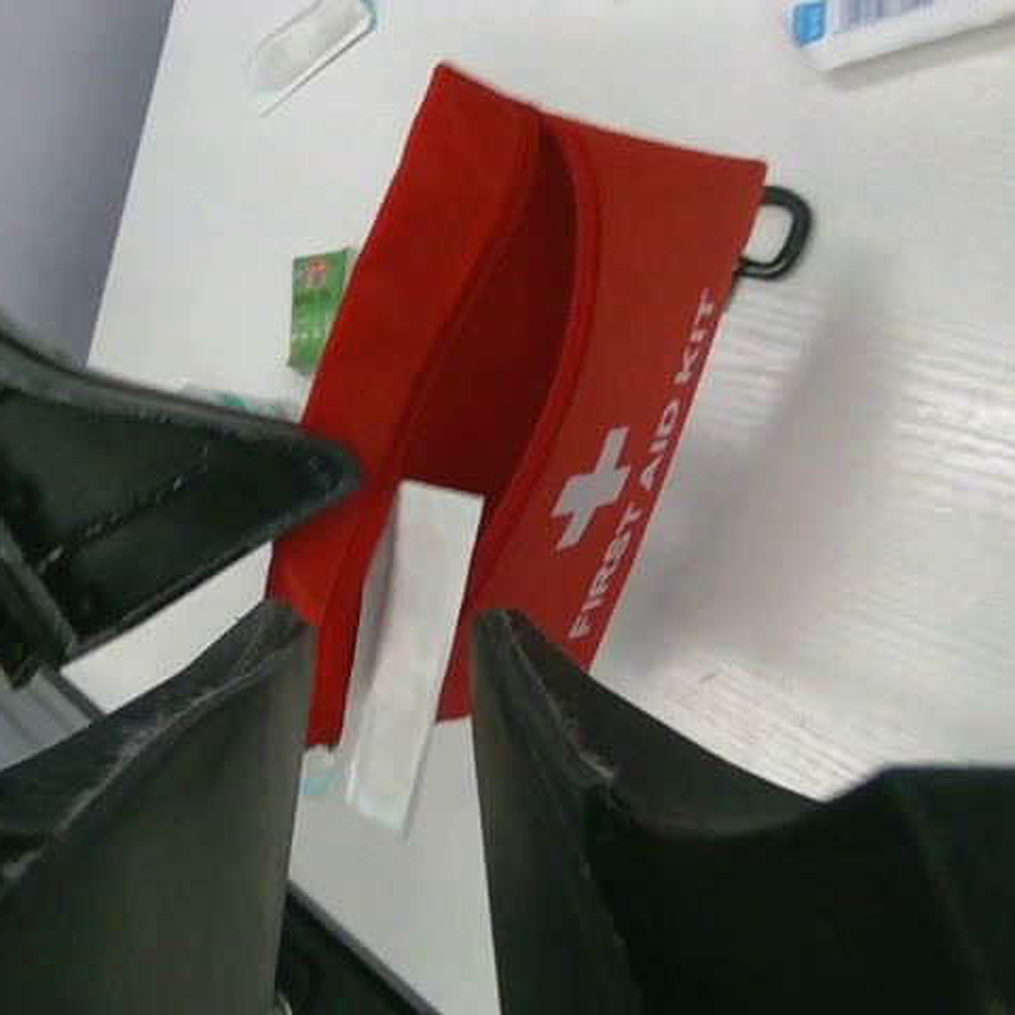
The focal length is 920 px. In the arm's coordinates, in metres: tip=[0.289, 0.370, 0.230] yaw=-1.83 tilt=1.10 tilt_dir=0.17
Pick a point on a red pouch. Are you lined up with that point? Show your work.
Red pouch: pixel (550, 254)
Going straight down, the gripper lands at: (793, 591)
Gap right in the picture ≈ -0.008 m
Gap up in the picture ≈ 0.081 m
Picture right, in the arm's axes = (cos(yaw), sin(yaw)) = (cos(-1.83), sin(-1.83)) = (-0.256, -0.967)
Picture up, in the arm's axes = (-sin(yaw), cos(yaw)) = (0.967, -0.256)
Move = gap right × picture right + gap up × picture up = -0.008 × (-0.256, -0.967) + 0.081 × (0.967, -0.256) = (0.080, -0.013) m
Goal = tip + move = (0.289, 0.370) + (0.080, -0.013) = (0.369, 0.357) m
Length of the move = √(0.080² + (-0.013)²) = 0.081 m
Lined up (within 0.02 m)? 0.081 ≥ 0.02, so no
